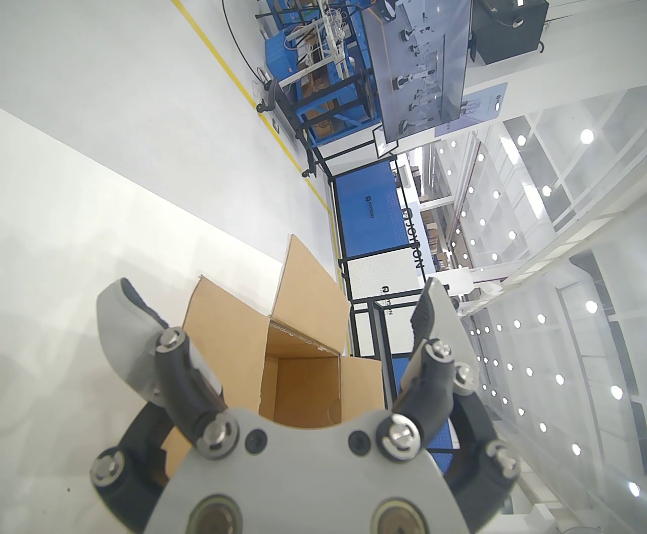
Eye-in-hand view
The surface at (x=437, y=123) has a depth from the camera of 2.5 m.
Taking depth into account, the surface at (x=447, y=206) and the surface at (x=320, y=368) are 6.0 m apart.
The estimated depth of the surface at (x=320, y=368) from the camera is 0.4 m.
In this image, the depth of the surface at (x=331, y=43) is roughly 2.1 m.
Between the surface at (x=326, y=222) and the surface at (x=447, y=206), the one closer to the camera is the surface at (x=326, y=222).
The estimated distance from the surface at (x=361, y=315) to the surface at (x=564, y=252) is 3.2 m.
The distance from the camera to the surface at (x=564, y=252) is 3.4 m.
